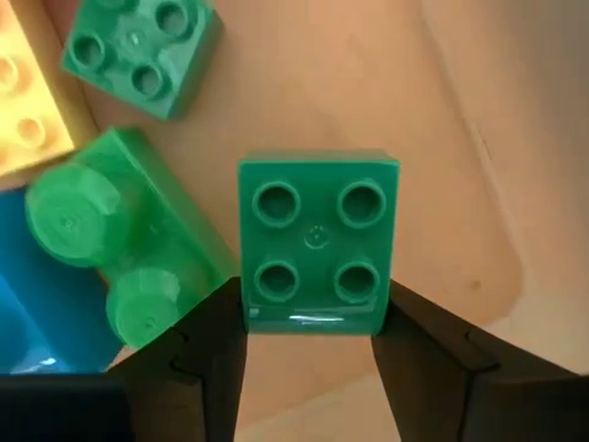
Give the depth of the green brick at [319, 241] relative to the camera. 81 mm.
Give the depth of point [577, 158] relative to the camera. 127 mm.
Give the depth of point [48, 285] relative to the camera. 108 mm.
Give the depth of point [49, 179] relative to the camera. 91 mm.
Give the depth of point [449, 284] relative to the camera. 139 mm.
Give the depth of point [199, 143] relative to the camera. 124 mm.
